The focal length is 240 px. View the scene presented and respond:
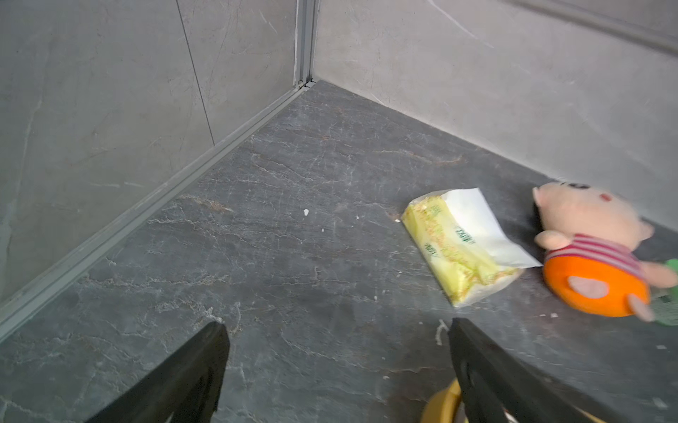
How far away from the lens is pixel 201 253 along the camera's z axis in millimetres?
265

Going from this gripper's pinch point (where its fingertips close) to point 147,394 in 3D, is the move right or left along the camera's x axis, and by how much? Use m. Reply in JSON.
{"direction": "left", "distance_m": 0.049}

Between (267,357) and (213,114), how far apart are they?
1.166ft

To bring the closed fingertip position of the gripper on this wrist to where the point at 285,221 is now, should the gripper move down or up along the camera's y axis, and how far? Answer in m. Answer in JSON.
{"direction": "up", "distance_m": 0.027}

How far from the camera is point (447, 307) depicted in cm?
27.5

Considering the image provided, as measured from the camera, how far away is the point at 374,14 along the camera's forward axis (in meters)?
0.45

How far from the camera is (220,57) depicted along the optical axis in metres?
0.36

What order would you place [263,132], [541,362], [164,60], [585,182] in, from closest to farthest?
[541,362]
[164,60]
[263,132]
[585,182]

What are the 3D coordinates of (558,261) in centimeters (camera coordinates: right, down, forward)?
(27.2, 6.8, 29.3)

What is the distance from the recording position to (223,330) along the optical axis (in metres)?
0.10

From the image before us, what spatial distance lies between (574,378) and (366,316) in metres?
0.23

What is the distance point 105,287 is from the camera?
0.23 meters

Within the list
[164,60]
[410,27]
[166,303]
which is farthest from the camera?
[410,27]

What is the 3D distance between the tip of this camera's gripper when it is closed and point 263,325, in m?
0.17

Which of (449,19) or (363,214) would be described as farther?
(449,19)

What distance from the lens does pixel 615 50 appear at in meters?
0.36

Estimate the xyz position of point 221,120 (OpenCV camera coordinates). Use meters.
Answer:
(-0.206, -0.135, 0.419)

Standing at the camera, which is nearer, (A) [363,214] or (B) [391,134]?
(A) [363,214]

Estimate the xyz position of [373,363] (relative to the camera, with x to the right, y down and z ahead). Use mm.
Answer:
(34, 146, 229)

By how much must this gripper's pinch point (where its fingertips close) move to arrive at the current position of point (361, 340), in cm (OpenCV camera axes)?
(2.3, 8.0, 14.4)

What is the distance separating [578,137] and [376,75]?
397mm

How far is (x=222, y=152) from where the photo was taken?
1.220 ft

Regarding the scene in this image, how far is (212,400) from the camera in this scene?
0.09m

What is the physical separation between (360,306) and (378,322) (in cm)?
2.4

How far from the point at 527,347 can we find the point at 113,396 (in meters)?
0.39

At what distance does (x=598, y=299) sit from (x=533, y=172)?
0.28 meters
